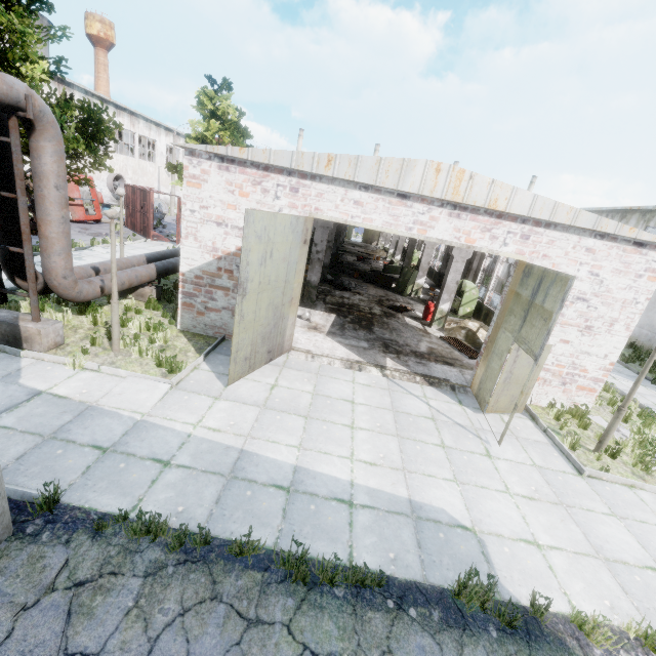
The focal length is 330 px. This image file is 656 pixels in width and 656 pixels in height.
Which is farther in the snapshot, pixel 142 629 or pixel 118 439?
pixel 118 439

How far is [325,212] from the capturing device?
28.1 feet

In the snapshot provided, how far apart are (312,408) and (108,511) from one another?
407 cm

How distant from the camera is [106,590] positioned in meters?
3.54

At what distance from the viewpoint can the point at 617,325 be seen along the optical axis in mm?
8883

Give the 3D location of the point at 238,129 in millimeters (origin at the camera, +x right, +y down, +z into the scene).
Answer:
(-5610, -12406, 20516)

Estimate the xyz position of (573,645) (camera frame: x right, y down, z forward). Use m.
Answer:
(2.93, 3.79, 3.91)

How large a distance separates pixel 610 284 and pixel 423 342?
5.90m

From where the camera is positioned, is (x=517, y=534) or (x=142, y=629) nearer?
(x=142, y=629)

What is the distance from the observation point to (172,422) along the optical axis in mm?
6148

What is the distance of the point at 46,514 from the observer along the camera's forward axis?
416 centimetres

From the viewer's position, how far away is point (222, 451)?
5719mm

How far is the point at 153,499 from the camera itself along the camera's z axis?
4.62 m

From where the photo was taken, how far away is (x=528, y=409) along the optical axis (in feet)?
30.4

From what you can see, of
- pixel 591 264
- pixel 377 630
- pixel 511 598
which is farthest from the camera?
pixel 591 264

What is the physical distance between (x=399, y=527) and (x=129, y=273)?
10.1 metres

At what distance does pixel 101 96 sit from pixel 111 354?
3536 centimetres

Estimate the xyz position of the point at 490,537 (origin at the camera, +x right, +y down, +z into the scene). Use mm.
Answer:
(2533, 3268, 5113)

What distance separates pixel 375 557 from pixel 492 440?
4.53 m

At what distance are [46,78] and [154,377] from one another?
23.0 feet

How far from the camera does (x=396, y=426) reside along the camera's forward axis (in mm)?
7406

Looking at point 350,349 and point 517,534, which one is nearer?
point 517,534

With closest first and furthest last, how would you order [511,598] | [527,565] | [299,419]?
[511,598] → [527,565] → [299,419]
